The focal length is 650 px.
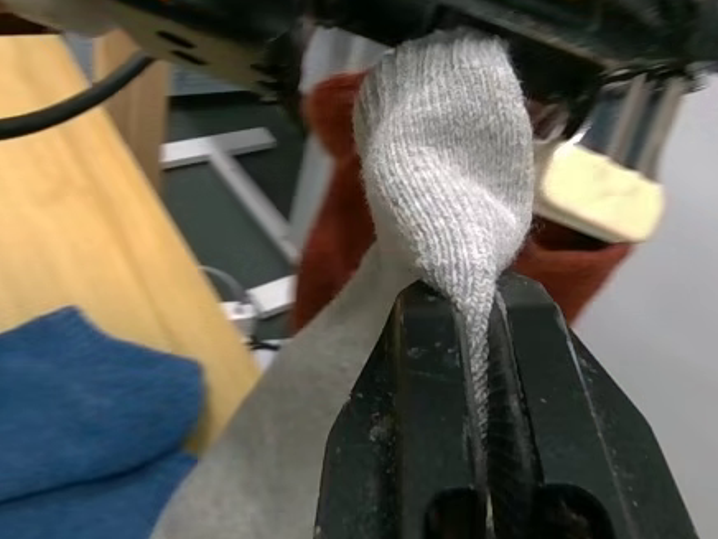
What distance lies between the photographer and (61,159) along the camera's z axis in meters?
0.42

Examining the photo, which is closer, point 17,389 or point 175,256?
point 17,389

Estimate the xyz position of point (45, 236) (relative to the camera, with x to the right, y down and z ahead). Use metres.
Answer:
(-0.174, -0.019, 0.369)

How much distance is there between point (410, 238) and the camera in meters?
0.09

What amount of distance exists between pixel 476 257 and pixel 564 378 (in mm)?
20

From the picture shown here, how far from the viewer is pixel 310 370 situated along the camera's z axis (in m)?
0.12

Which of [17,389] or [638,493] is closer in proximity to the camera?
[638,493]

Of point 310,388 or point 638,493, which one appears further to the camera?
point 310,388

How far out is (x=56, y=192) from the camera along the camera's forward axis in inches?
15.60

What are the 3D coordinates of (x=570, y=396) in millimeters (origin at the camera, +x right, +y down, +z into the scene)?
(22, 13, 67)

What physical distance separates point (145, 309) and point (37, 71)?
10.08 inches

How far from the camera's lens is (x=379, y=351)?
0.256 feet

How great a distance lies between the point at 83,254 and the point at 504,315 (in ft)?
1.09

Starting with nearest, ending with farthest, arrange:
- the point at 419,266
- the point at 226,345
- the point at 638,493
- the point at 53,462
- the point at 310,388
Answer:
the point at 638,493 → the point at 419,266 → the point at 310,388 → the point at 53,462 → the point at 226,345

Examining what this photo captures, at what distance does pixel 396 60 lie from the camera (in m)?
0.09

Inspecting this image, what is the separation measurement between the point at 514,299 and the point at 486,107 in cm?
2.9

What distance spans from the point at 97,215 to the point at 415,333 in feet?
1.17

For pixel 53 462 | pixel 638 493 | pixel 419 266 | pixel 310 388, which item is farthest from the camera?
pixel 53 462

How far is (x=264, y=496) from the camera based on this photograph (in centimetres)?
13.3

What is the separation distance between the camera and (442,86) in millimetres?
90

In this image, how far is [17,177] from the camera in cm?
39.7

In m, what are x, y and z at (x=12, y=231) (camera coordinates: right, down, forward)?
(-0.191, -0.022, 0.366)

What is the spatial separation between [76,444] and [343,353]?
20.5cm
